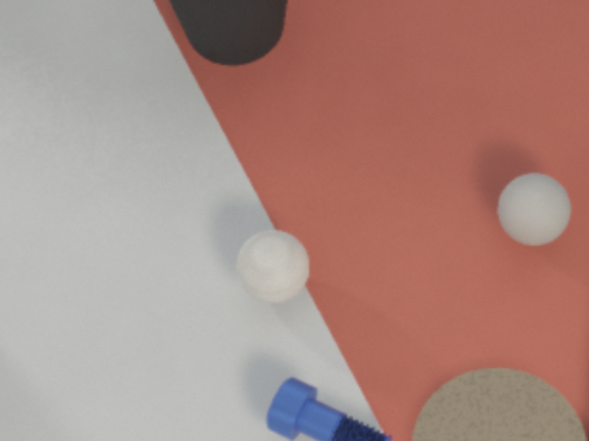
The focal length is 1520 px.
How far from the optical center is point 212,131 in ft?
2.933

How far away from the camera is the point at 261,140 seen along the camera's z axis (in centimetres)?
89.2

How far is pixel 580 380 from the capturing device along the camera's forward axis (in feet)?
2.669

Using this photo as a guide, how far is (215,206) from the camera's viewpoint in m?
0.871
